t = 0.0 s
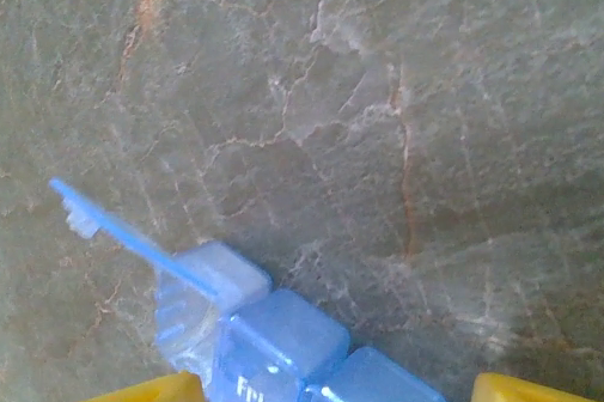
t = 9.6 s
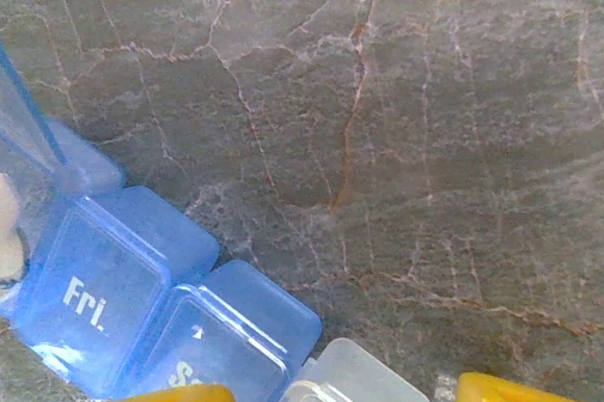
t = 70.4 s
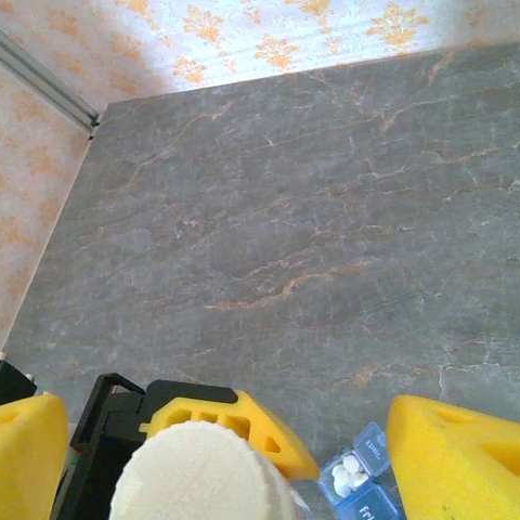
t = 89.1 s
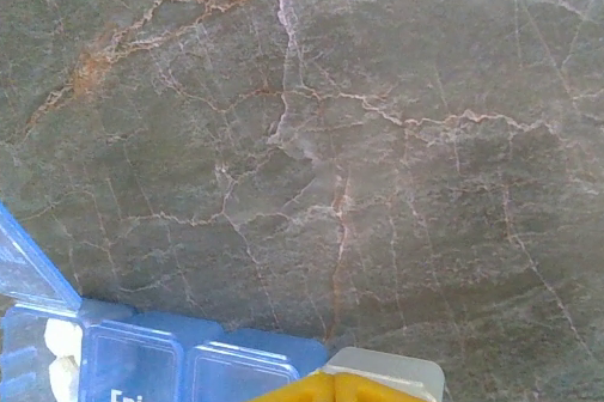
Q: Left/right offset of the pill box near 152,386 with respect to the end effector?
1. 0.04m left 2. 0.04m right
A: 1. 0.04m left
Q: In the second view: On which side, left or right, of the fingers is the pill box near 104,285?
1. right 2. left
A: 2. left
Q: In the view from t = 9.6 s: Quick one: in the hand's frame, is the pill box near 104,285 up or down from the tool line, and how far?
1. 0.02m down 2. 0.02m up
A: 2. 0.02m up
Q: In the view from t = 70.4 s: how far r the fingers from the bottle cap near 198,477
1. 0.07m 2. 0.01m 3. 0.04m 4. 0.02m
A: 4. 0.02m
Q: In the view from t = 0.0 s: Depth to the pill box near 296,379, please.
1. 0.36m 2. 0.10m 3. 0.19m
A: 2. 0.10m
